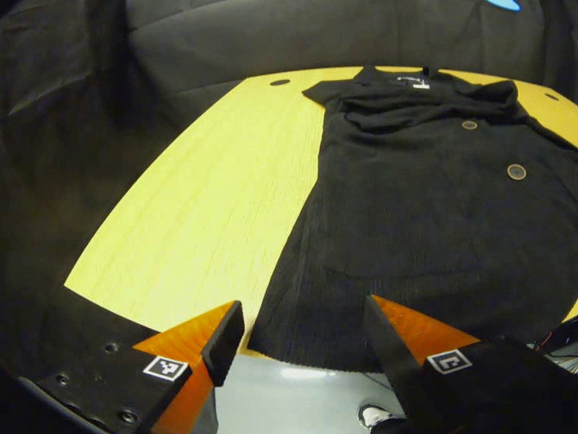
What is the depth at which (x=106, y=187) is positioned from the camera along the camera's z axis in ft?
1.837

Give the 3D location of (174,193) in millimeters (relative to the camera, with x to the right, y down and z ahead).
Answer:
(-134, -29, 267)

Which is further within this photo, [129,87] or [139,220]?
[129,87]

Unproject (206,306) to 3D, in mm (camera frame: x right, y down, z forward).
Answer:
(-60, 75, 163)

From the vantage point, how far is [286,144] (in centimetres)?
30.1

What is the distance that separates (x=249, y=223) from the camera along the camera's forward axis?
0.705ft

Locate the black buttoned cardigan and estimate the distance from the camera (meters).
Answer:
[423,226], 0.171 meters

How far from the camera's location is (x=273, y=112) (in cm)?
39.0

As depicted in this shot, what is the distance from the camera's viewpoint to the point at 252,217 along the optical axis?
0.721ft

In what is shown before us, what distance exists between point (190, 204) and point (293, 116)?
0.230 m

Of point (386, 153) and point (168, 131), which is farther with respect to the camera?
point (168, 131)

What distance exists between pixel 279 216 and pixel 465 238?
156 mm

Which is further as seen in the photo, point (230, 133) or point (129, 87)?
point (129, 87)

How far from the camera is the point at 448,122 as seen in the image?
0.840 feet

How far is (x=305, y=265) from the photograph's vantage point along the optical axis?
0.167m

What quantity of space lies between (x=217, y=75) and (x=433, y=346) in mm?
907

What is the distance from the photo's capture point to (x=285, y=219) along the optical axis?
0.211 m

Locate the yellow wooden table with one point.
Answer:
(204, 210)

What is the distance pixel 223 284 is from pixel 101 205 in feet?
1.966
